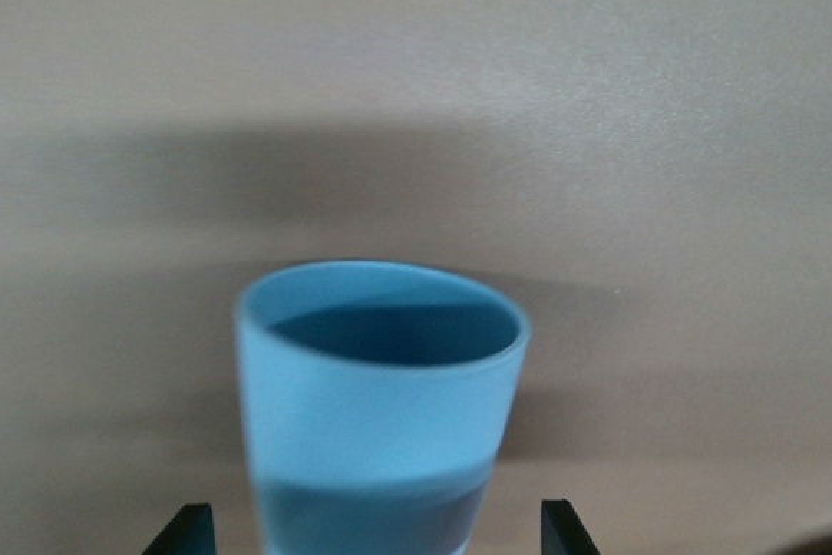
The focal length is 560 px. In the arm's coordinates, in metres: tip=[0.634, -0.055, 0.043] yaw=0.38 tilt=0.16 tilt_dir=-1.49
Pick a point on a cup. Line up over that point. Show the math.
Cup: at (376, 420)
Where the gripper would land: (378, 511)
Error right in the image ≈ 0.002 m
Error up in the image ≈ 0.040 m
Image right, in the arm's axes = (cos(yaw), sin(yaw)) = (cos(0.38), sin(0.38)) = (0.929, 0.371)
Image up, in the arm's axes = (-sin(yaw), cos(yaw)) = (-0.371, 0.929)
Move = error right × image right + error up × image up = 0.002 × (0.929, 0.371) + 0.040 × (-0.371, 0.929) = (-0.013, 0.038) m
Target = tip + move = (0.634, -0.055) + (-0.013, 0.038) = (0.621, -0.017) m
Length of the move = √((-0.013)² + 0.038²) = 0.040 m
Lined up to begin with (within 0.02 m)? 0.040 ≥ 0.02, so no
